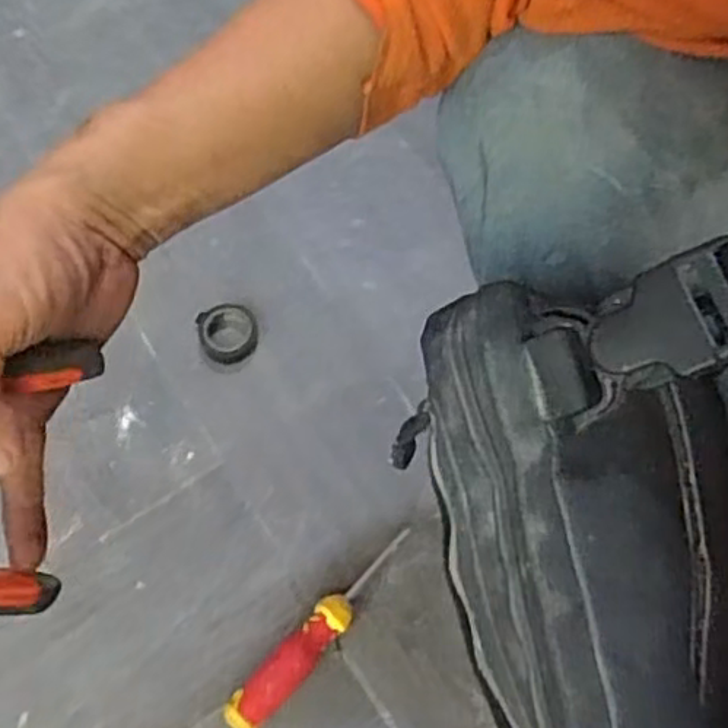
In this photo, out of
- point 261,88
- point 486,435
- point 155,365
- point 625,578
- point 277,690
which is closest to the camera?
point 625,578

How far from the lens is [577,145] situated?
336mm

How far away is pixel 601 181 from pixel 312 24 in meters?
0.129

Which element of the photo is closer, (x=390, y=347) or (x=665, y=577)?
(x=665, y=577)

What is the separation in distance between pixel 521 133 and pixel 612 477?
145 mm

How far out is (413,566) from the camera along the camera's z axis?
675 mm

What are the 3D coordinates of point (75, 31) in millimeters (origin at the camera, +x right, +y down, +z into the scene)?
(-290, -333, 855)

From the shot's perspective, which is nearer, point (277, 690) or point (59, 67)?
point (277, 690)

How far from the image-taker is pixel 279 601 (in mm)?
663

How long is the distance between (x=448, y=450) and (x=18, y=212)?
0.176 metres

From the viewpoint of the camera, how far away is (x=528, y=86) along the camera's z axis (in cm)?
33.6

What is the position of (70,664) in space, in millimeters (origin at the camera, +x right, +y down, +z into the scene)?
(-211, 215, 652)

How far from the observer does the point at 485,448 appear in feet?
0.945

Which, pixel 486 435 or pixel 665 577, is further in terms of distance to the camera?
pixel 486 435

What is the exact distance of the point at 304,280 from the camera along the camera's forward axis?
0.768m

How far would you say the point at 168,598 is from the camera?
655 mm

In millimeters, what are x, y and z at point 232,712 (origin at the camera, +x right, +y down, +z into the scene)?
(-89, 235, 617)

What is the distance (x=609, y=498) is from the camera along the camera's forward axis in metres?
0.267

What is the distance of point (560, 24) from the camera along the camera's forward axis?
32.7 cm

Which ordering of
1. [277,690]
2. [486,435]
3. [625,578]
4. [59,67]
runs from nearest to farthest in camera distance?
1. [625,578]
2. [486,435]
3. [277,690]
4. [59,67]

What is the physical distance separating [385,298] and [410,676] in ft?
0.983

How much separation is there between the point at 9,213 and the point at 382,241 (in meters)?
0.487

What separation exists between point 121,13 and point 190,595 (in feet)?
1.889
